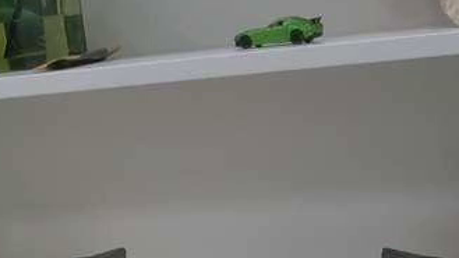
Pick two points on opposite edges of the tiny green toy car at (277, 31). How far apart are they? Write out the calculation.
Real span ≈ 8.1 cm
Endpoints: (234, 36), (323, 27)
Span in pixels = √((323 − 234)² + (36 − 27)²) = 89 px
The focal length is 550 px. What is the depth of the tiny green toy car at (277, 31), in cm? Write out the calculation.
Depth = focal length × real span ÷ span in pixels = 550 × 8.1 ÷ 89 = 50.1 cm
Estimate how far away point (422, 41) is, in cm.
43.1
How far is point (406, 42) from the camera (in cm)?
43.2
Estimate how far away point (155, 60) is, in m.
0.491
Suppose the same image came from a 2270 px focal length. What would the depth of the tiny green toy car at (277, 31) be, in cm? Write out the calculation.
Depth = focal length × real span ÷ span in pixels = 2270 × 8.1 ÷ 89 = 206.6 cm
